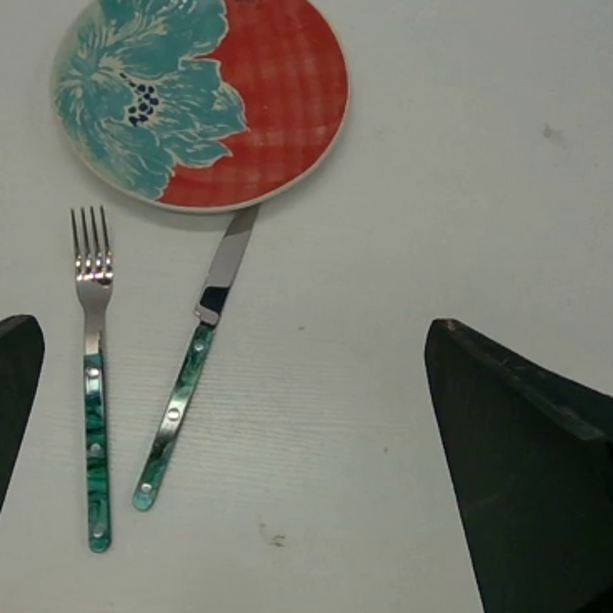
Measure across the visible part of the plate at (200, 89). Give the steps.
Actual span ≈ 21.2 cm
Edge pixels: (52, 87), (347, 87)
Span in the image = 347 − 52 = 295 px
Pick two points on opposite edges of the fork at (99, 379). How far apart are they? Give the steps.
Actual span ≈ 21.7 cm
Edge pixels: (90, 209), (108, 545)
Span in the image = √((108 − 90)² + (545 − 209)²) = 336 px
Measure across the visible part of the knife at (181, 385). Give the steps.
Actual span ≈ 20.7 cm
Edge pixels: (137, 509), (245, 208)
Span in the image = √((245 − 137)² + (509 − 208)²) = 320 px
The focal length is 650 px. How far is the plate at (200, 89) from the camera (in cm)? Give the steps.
Distance from the camera = focal length × actual span / span in the image = 650 × 21.2 / 295 = 46.7 cm
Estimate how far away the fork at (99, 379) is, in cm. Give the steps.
Distance from the camera = focal length × actual span / span in the image = 650 × 21.7 / 336 = 42.0 cm
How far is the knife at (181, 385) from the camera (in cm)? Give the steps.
Distance from the camera = focal length × actual span / span in the image = 650 × 20.7 / 320 = 42.0 cm
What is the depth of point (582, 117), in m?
0.497
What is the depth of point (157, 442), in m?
0.395
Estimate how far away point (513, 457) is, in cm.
10.0
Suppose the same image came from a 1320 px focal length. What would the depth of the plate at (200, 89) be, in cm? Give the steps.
Distance from the camera = focal length × actual span / span in the image = 1320 × 21.2 / 295 = 94.9 cm
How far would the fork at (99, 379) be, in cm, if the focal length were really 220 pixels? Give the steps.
Distance from the camera = focal length × actual span / span in the image = 220 × 21.7 / 336 = 14.2 cm
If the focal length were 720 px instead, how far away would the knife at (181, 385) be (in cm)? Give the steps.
Distance from the camera = focal length × actual span / span in the image = 720 × 20.7 / 320 = 46.6 cm
